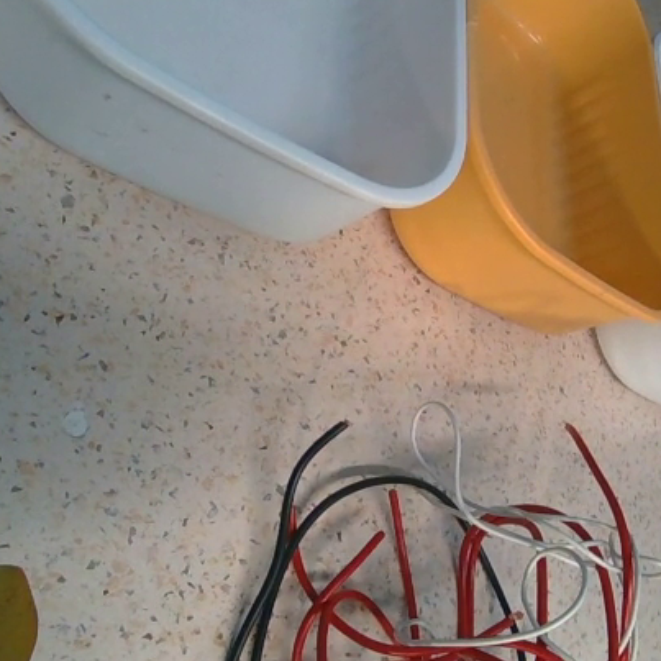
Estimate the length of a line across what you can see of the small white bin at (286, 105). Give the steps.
True size ≈ 14.9 cm
Edges: (17, 109), (464, 109)
Size in the image = 464 - 17 = 447 px
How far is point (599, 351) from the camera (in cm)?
38.0
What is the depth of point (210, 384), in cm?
21.7
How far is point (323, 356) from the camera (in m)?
0.250
